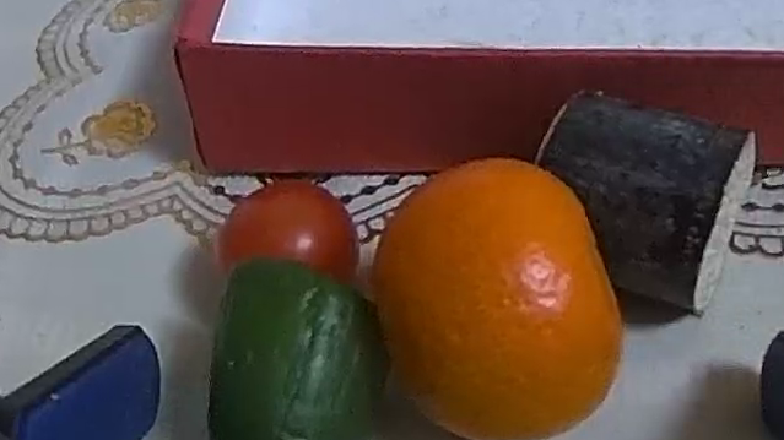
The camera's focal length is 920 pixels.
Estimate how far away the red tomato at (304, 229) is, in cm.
16.4
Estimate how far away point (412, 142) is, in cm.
19.2
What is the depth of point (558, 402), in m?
0.127
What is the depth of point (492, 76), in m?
0.181
